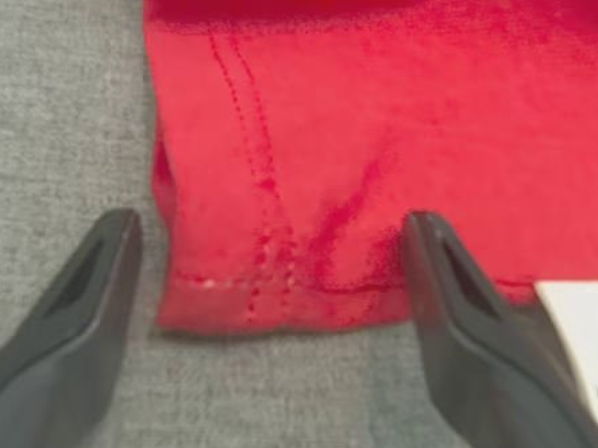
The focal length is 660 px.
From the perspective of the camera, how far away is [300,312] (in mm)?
99

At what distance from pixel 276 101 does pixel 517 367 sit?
2.42 inches

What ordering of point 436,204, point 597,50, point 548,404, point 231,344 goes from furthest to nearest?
point 597,50 → point 436,204 → point 231,344 → point 548,404

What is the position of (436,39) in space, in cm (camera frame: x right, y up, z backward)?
(2.9, 3.9, -13.9)

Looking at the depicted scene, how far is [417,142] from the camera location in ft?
0.41

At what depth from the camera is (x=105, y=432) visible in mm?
86

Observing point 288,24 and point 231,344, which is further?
point 288,24

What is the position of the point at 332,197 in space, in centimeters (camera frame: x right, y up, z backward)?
(0.5, 0.4, -11.0)

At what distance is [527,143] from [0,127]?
0.10 metres

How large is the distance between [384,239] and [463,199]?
0.75 inches

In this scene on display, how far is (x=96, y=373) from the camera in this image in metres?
0.08

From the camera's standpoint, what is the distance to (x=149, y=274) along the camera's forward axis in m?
0.10

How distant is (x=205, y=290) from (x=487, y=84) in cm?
7.7

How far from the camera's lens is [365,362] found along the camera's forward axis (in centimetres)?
10.1

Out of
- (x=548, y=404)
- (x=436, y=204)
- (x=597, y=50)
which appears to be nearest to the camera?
(x=548, y=404)

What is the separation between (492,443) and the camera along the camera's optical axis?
7.7cm

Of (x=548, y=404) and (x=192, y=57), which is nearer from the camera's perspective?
(x=548, y=404)

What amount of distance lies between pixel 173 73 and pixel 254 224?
3.4 cm

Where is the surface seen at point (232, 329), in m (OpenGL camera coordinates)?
(-0.010, -0.015, -0.096)

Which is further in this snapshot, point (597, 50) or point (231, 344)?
point (597, 50)

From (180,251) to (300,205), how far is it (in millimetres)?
22

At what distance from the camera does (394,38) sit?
0.446 feet

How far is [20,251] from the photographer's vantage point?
3.72 inches
